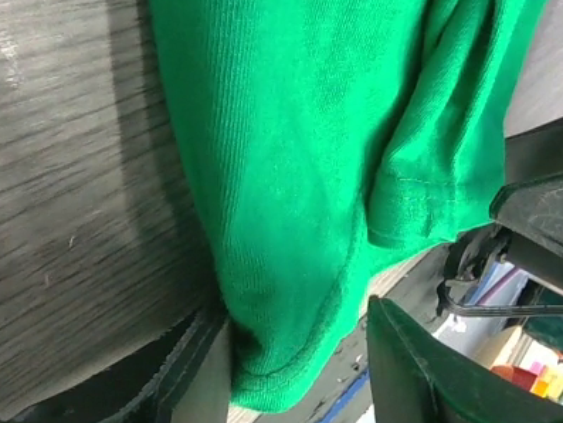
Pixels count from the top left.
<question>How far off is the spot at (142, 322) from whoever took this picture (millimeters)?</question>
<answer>129</answer>
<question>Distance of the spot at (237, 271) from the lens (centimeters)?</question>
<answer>12</answer>
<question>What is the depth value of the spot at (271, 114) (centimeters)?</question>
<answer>10</answer>
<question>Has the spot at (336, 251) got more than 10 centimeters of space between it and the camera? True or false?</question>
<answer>true</answer>
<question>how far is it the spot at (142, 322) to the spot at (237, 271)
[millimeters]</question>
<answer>29</answer>
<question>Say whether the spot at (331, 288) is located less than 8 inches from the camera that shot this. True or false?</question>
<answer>true</answer>
